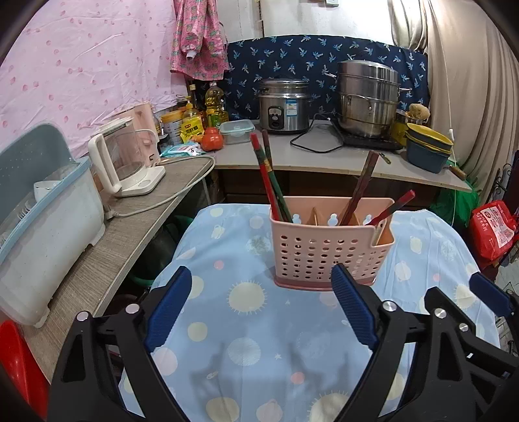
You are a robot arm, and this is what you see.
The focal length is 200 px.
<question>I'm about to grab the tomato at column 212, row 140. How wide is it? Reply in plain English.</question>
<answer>9.1 cm wide.</answer>
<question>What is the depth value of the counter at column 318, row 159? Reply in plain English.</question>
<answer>Depth: 64.9 cm.</answer>
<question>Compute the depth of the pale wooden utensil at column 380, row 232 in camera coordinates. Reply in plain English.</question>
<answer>I'd estimate 28.2 cm.</answer>
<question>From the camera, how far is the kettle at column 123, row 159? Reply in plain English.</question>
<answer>56.3 cm.</answer>
